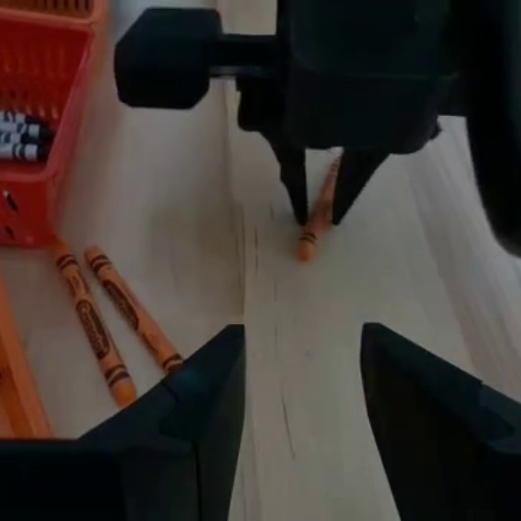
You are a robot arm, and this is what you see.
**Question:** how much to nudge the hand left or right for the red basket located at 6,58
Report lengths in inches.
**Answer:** Seen from the wrist camera, the red basket located at 6,58 is offset from the fingertips by 5.6 inches to the left.

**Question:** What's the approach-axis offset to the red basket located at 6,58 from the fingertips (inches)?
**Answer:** The forward offset of the red basket located at 6,58 from the gripper's fingertips along the tool axis is 6.8 inches.

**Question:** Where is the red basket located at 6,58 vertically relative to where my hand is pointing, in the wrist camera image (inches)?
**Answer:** Viewed through the wrist-mounted camera, the red basket located at 6,58 is displaced vertically from the gripper's boresight by 2.7 inches up.

